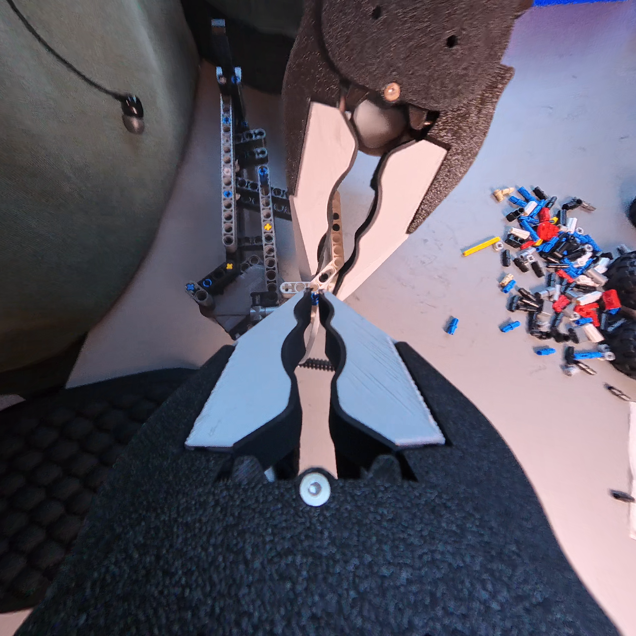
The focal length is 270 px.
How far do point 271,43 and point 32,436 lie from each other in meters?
0.377

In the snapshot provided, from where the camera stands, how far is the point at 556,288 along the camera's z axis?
9.66 inches

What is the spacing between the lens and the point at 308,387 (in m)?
0.217

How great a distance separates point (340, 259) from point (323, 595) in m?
0.147

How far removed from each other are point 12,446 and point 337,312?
23.6 centimetres

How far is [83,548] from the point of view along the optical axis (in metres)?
0.047

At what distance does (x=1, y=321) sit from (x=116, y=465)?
0.175 meters

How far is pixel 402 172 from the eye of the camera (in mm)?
130

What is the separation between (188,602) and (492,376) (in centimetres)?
25.4

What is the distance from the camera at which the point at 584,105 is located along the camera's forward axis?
30.1 cm

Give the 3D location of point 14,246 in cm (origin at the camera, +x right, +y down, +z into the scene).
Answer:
(-16.5, -3.9, 14.5)

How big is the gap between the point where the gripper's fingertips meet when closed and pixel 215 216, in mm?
151

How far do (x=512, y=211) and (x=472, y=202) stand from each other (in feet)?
0.123

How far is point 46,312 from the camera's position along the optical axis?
177 millimetres

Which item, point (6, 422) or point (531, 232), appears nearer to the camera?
point (6, 422)

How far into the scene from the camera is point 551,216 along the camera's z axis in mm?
268

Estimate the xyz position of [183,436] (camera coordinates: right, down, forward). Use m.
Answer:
(-0.033, 0.029, 0.065)

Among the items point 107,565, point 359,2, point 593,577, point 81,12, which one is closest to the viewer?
point 107,565

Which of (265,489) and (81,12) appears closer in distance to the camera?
(265,489)

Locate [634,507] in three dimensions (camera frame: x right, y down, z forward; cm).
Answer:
(25.1, 15.1, 21.2)

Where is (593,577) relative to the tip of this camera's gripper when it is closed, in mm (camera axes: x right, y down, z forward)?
(207, 209, 47)

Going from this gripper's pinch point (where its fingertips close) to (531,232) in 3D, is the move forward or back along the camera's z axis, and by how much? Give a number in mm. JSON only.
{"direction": "forward", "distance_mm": 101}

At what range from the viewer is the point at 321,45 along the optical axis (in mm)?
110

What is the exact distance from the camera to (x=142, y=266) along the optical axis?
22.8 centimetres

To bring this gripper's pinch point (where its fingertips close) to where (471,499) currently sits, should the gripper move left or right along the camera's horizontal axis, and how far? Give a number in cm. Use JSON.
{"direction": "right", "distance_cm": 3.1}

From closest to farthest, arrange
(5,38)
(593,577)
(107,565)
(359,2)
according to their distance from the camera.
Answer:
(107,565) → (359,2) → (5,38) → (593,577)

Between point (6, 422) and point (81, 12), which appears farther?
point (6, 422)
